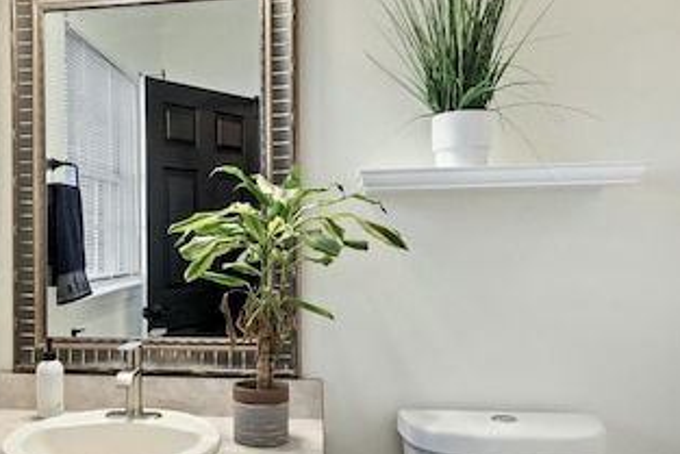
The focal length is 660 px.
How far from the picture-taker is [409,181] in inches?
64.2

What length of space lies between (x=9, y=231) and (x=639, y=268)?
5.48 ft

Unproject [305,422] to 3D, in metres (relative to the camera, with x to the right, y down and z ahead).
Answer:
(-0.10, 0.51, 1.70)

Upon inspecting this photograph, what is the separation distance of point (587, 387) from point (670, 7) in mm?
967

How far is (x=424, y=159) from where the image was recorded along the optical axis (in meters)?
1.80

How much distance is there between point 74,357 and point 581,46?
1.57 meters

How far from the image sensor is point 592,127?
1.82m

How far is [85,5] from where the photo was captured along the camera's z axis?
5.83ft

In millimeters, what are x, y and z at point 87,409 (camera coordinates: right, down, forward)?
(-692, 502, 1689)

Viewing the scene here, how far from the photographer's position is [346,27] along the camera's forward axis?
1.81m

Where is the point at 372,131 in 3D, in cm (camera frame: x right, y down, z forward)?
(7, -25, 180)

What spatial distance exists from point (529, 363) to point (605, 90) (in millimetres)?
716

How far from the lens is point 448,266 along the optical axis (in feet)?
5.85

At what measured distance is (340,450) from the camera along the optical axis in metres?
1.74

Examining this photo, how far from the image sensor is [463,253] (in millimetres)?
1785

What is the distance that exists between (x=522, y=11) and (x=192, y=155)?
0.92 metres

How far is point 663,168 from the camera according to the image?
71.8 inches

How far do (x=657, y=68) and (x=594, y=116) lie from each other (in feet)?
0.60
